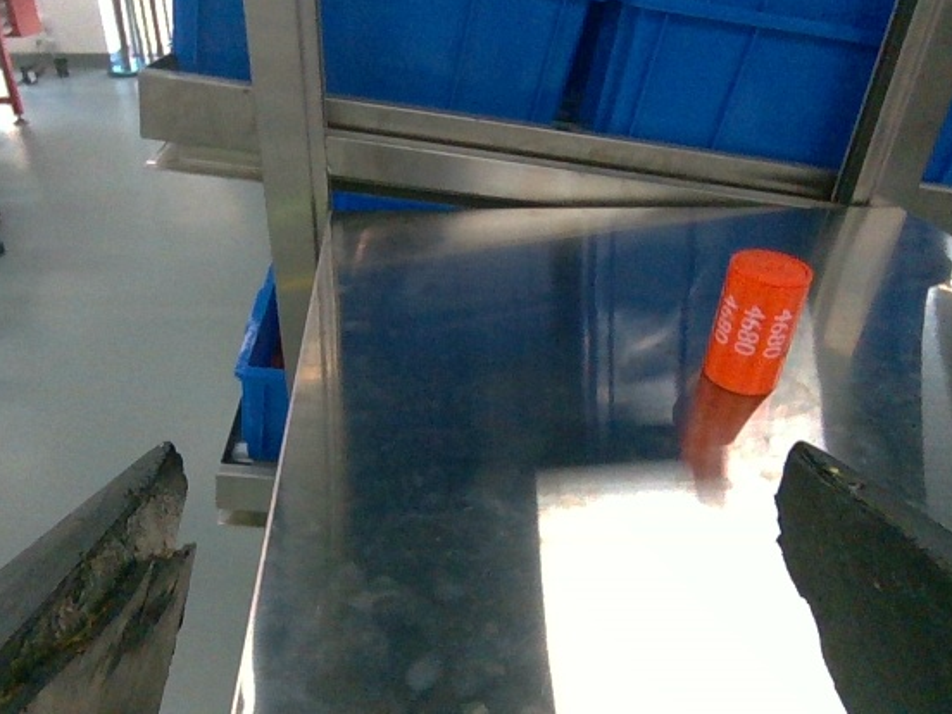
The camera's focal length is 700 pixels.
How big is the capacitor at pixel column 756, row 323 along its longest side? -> 93 millimeters
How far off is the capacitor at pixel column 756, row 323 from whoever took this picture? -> 425 millimeters
